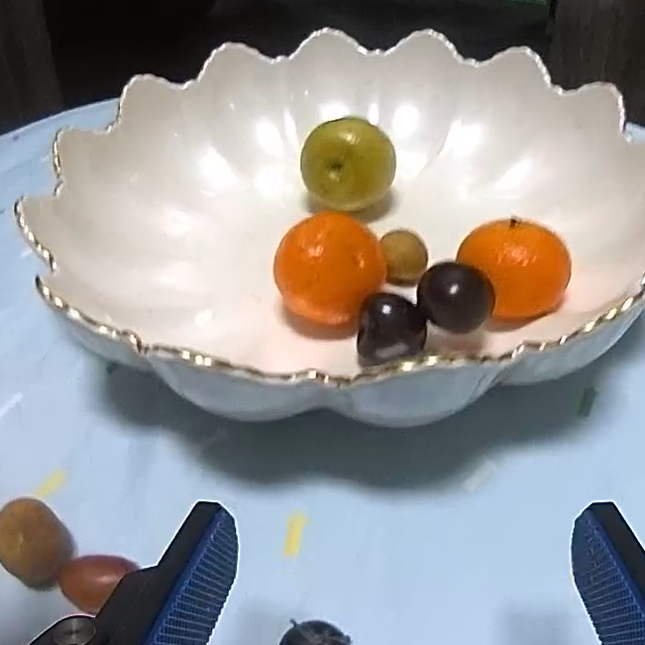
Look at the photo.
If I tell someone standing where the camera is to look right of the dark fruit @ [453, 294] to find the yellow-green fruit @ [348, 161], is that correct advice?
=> no
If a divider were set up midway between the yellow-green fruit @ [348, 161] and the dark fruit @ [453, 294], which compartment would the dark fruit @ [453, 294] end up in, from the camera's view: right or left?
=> right
